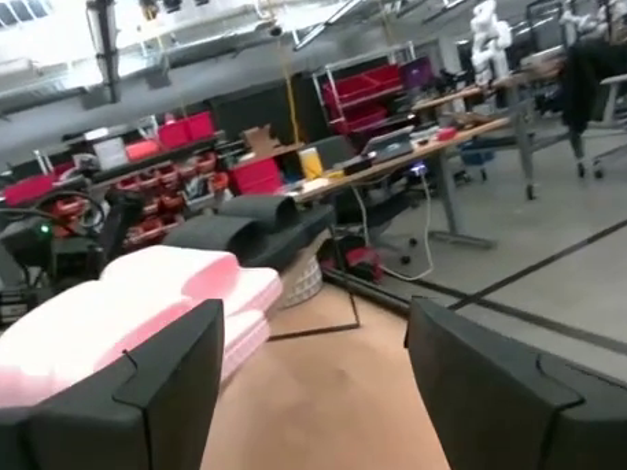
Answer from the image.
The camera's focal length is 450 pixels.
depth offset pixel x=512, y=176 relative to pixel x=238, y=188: 6.5 ft
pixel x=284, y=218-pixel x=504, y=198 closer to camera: pixel x=284, y=218
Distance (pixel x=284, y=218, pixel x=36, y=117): 16.7 ft
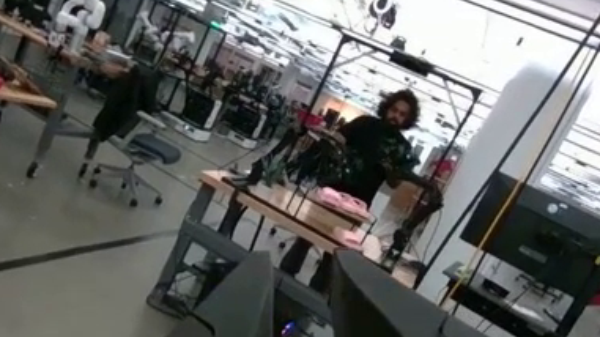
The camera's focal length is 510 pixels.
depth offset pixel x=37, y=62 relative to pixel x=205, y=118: -4.7 ft
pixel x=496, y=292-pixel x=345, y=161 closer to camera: pixel x=496, y=292
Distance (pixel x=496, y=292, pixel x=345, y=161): 3.3 ft
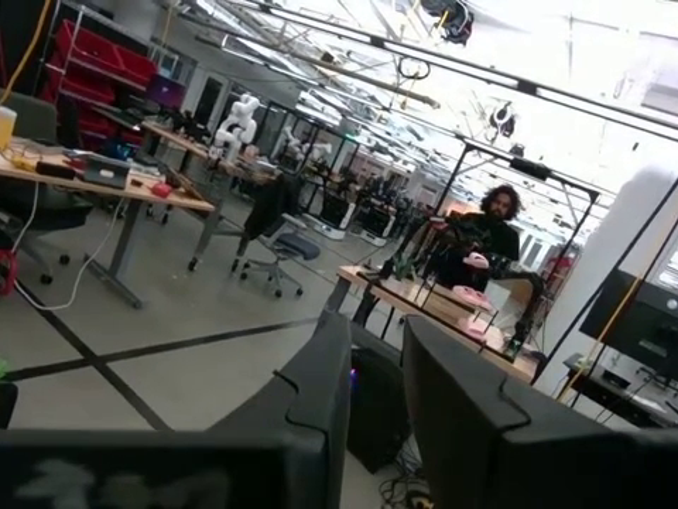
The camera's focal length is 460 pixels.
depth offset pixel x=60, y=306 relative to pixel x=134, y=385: 1.2 ft
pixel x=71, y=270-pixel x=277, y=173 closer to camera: pixel x=71, y=270
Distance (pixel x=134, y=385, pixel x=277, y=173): 8.4 ft
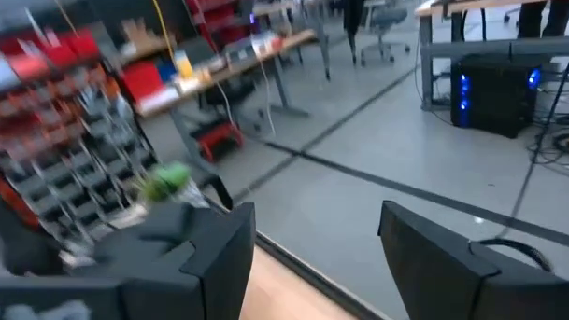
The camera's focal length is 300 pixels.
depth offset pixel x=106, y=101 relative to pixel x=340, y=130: -2.2 ft
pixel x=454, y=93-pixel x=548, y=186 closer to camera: pixel x=548, y=186
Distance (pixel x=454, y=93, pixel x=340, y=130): 3.1 ft
